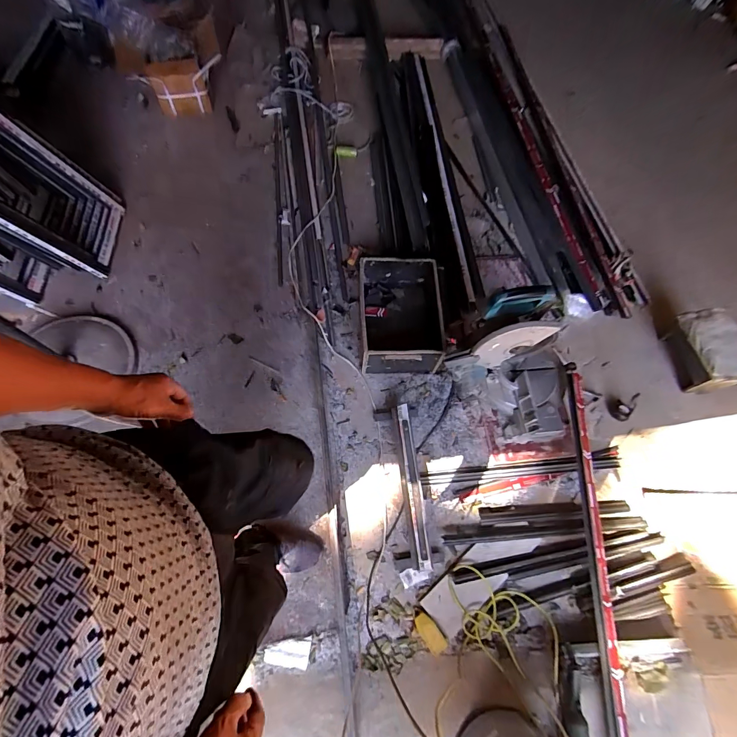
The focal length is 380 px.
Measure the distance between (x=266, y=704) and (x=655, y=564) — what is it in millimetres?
1202

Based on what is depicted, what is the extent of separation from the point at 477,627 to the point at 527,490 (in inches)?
17.24

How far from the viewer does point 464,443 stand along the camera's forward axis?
4.324 feet

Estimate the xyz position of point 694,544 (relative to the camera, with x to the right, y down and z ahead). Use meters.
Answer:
(1.030, 0.554, 1.196)

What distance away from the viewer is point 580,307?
1482 millimetres

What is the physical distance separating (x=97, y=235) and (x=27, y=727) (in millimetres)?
1751

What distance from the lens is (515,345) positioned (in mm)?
1105

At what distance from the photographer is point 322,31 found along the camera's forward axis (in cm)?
193.4

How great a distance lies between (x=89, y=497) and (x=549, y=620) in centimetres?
130.3

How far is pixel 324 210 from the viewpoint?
1.649 meters

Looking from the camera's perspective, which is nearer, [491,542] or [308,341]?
[491,542]

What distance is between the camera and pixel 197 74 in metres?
1.499

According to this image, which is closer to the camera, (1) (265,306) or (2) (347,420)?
(2) (347,420)

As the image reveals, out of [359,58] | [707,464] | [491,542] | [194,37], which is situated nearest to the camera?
[491,542]

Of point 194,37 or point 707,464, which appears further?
point 194,37

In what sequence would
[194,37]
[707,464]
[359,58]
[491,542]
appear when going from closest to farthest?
[491,542] → [707,464] → [194,37] → [359,58]

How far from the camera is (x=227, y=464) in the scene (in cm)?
54.5

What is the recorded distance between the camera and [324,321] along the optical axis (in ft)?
4.775

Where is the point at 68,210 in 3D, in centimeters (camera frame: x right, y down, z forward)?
(-119.1, -62.8, 150.5)

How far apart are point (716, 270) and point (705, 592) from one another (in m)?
1.596

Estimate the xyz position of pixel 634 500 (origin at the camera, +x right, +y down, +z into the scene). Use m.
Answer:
(0.882, 0.437, 1.258)

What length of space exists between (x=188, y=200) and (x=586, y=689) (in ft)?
6.908

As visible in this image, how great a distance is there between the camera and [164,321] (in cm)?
141.5
